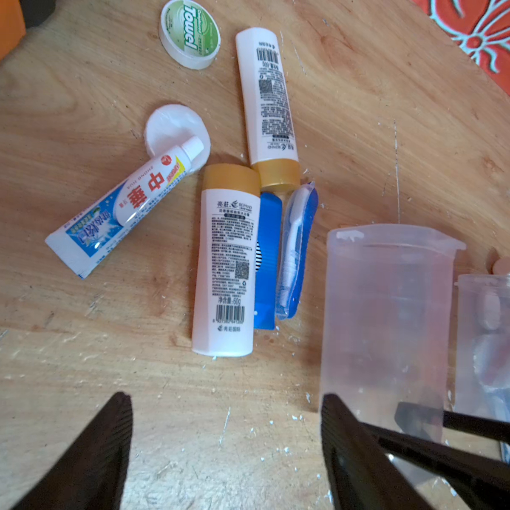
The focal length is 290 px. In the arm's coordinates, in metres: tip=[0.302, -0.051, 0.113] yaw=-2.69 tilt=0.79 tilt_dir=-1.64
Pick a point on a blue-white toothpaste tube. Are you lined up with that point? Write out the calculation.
Blue-white toothpaste tube: pixel (83, 241)
Going straight down, the gripper lands at: (163, 360)
Error right in the image ≈ -0.050 m
Error up in the image ≈ 0.066 m
Image right, in the arm's axes = (cos(yaw), sin(yaw)) = (cos(-2.69), sin(-2.69)) = (-0.900, -0.436)
Image up, in the arm's axes = (-sin(yaw), cos(yaw)) = (0.436, -0.900)
Move = error right × image right + error up × image up = -0.050 × (-0.900, -0.436) + 0.066 × (0.436, -0.900) = (0.074, -0.038) m
Goal = tip + move = (0.302, -0.051) + (0.074, -0.038) = (0.376, -0.089) m
Length of the move = √(0.074² + (-0.038)²) = 0.083 m
Lined up (within 0.02 m)? 0.083 ≥ 0.02, so no
